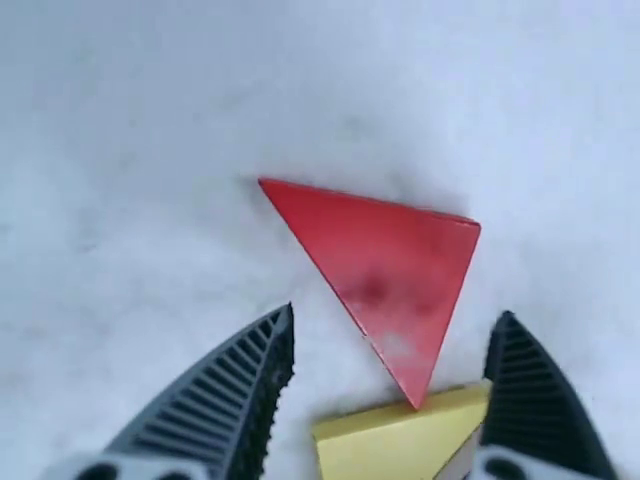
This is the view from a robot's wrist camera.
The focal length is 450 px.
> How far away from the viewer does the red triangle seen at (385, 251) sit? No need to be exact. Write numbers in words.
One hundred thirty-seven millimetres
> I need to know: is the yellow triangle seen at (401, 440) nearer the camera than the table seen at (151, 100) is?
No
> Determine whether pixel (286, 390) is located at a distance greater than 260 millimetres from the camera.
No
